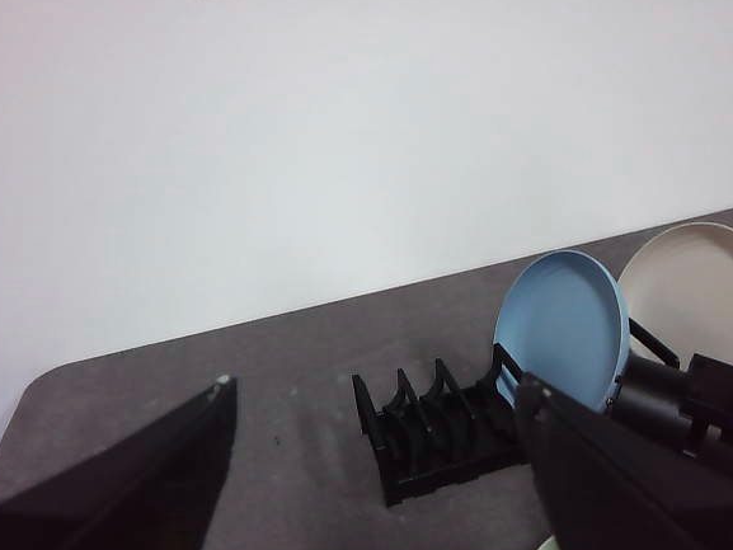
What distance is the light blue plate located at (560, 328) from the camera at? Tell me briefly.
The z-distance from the camera to the light blue plate located at (560, 328) is 63.4 centimeters.
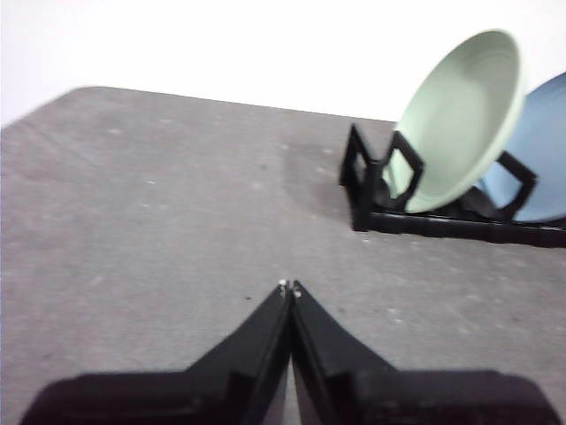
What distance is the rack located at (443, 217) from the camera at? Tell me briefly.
The z-distance from the camera to the rack located at (443, 217) is 42.6 centimeters.
